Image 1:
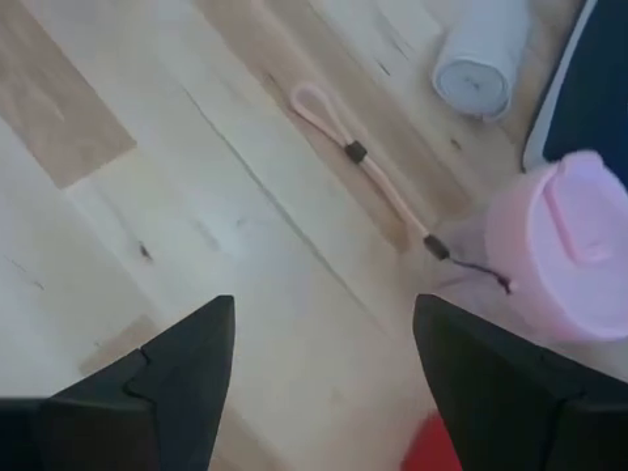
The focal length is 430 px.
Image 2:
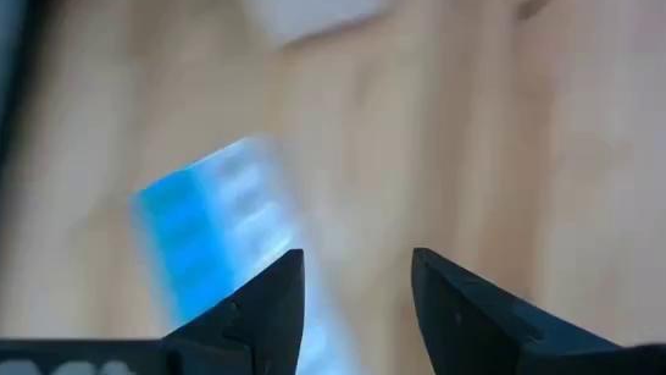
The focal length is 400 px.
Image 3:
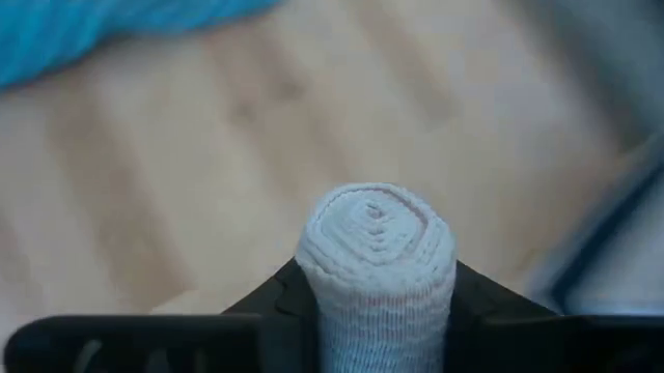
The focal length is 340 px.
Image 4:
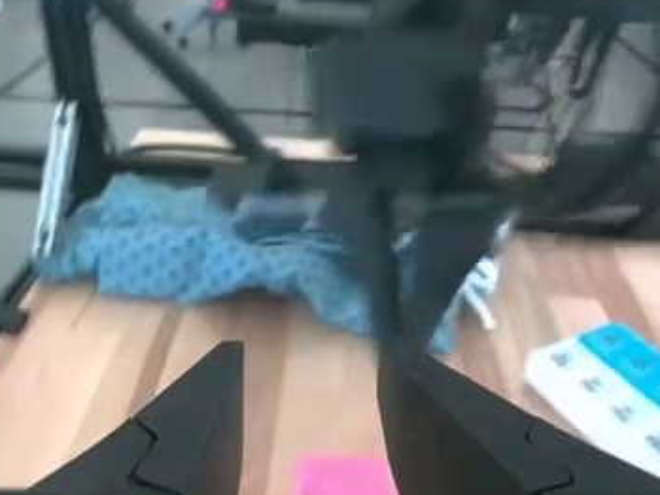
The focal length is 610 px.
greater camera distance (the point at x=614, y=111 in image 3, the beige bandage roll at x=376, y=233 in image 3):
point at x=614, y=111 in image 3
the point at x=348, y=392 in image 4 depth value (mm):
453
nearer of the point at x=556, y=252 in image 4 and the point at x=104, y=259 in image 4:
point at x=104, y=259 in image 4
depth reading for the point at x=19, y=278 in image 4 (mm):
527
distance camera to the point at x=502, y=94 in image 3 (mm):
359
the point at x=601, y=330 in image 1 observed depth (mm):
206
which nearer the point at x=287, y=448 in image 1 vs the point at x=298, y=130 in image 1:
point at x=287, y=448 in image 1
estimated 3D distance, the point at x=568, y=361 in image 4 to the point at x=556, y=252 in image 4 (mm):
197
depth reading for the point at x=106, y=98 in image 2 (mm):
313
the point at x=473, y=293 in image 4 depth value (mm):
528
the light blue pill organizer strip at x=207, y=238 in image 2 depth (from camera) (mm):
244
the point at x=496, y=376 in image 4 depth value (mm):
478
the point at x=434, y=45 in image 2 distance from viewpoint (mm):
269
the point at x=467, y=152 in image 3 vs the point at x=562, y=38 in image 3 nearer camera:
point at x=467, y=152 in image 3
